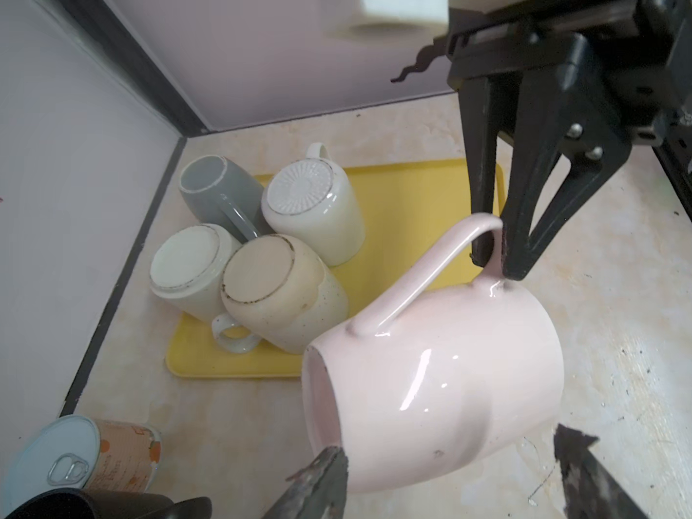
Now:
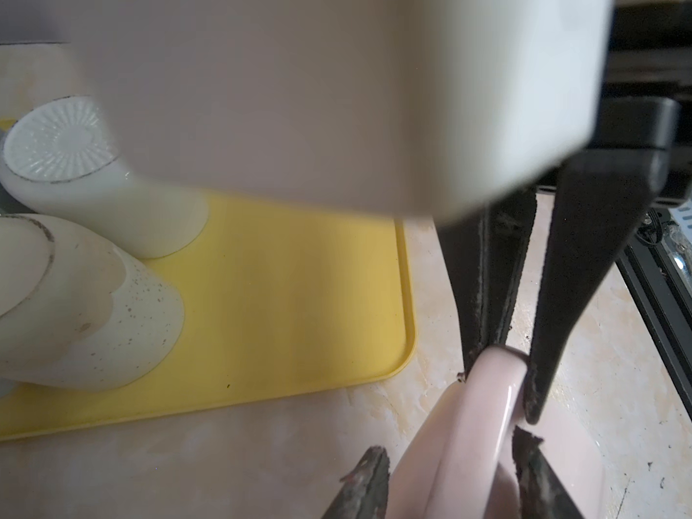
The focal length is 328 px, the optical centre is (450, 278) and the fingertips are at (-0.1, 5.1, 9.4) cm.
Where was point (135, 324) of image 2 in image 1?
[326, 308]
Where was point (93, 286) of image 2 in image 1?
[310, 280]
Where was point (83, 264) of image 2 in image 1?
[306, 266]
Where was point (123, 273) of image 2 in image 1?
[323, 274]
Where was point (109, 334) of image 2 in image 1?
[314, 313]
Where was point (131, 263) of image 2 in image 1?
[325, 268]
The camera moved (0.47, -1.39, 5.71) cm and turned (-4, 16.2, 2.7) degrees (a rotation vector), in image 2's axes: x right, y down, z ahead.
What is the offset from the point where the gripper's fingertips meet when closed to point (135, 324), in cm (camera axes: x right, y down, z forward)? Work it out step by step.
Match in image 1: (326, 308)
Lens distortion: small
Corrected for the turn = (326, 308) rotated by (4, -16.2, -2.7) degrees = (206, 297)
Shift in x = 206 - 135 = 71 px
Pixels from centre = 206 - 450 = -244 px
Depth = (focal length * move right - pixels from centre * move ahead) / shift = (328 * 0.47 - (-244) * 5.71) / 71 = (154.16 - (-1393.24)) / 71 = 1547.4 / 71 = 21.8 cm
Right of the camera: about -21.1 cm
Down from the camera: about 2.9 cm
Offset = (right, down, depth) - fingertips = (-21.1, 2.9, 21.8) - (-0.1, 5.1, 9.4) = (-21.0, -2.2, 12.4) cm
Between the fingers? no
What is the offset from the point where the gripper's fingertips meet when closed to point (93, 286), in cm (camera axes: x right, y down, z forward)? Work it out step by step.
Match in image 1: (310, 280)
Lens distortion: small
Corrected for the turn = (310, 280) rotated by (4, -16.2, -2.7) degrees = (181, 265)
Shift in x = 181 - 93 = 88 px
Pixels from centre = 181 - 450 = -269 px
Depth = (focal length * move right - pixels from centre * move ahead) / shift = (328 * 0.47 - (-269) * 5.71) / 88 = (154.16 - (-1535.99)) / 88 = 1690.15 / 88 = 19.2 cm
Right of the camera = (x - centre x) * depth / focal length = (93 - 450) * 19.2 / 328 = -20.9 cm
Down from the camera = (y - centre y) * depth / focal length = (286 - 278) * 19.2 / 328 = 0.5 cm
Offset = (right, down, depth) - fingertips = (-20.9, 0.5, 19.2) - (-0.1, 5.1, 9.4) = (-20.8, -4.6, 9.8) cm
Between the fingers? no
